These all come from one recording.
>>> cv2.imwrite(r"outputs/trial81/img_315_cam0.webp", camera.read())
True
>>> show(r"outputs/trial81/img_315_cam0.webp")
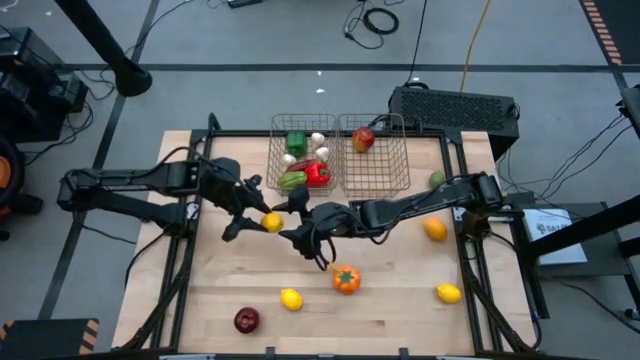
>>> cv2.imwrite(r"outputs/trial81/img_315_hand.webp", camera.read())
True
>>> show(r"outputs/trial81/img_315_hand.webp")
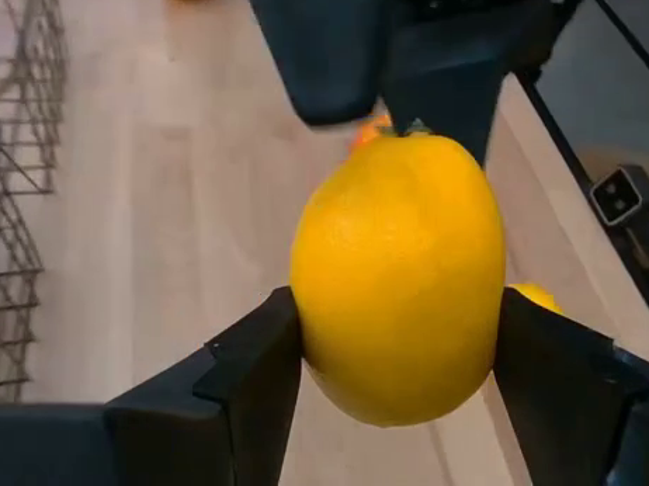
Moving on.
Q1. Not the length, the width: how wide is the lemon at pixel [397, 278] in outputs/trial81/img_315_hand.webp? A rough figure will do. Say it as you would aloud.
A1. four centimetres

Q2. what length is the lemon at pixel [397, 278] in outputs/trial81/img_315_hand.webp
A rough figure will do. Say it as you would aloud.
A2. six centimetres

